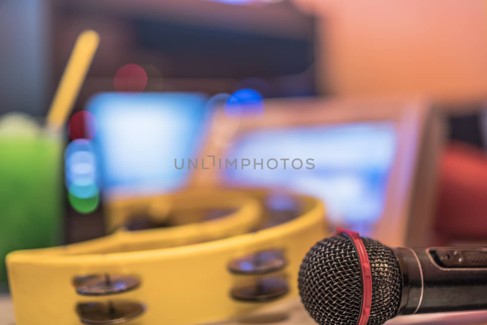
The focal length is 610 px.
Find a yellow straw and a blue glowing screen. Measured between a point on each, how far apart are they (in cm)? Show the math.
Yellow straw: pixel (72, 78), depth: about 57.7 cm
Blue glowing screen: pixel (333, 167), depth: about 64.7 cm
Offset across the image: about 26.8 cm
Depth offset = 64.7 - 57.7 = 7.0 cm
Total distance = sqrt(offset across the image^2 + depth offset^2) = sqrt(26.8^2 + 7.0^2) = 27.7 cm
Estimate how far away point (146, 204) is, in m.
0.625
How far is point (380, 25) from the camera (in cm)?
88.7
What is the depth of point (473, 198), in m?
0.616
